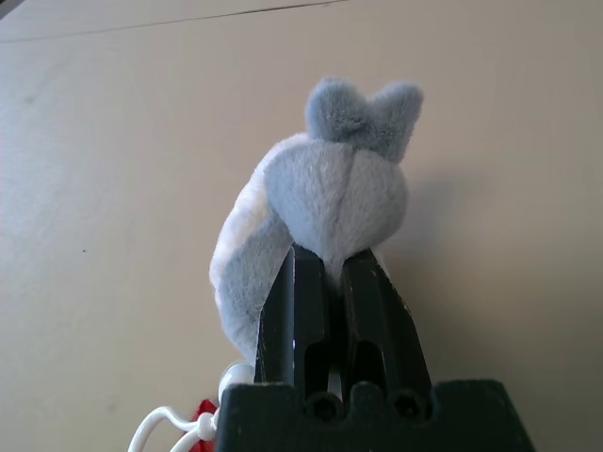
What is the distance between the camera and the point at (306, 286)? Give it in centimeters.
approx. 8.9 cm
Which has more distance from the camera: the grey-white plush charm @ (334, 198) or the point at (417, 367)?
the grey-white plush charm @ (334, 198)
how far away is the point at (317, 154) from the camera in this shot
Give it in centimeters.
approx. 10.7 cm
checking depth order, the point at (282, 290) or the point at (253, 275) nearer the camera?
the point at (282, 290)
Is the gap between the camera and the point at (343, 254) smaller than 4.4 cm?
no
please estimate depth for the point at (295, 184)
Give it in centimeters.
approx. 10.7 cm
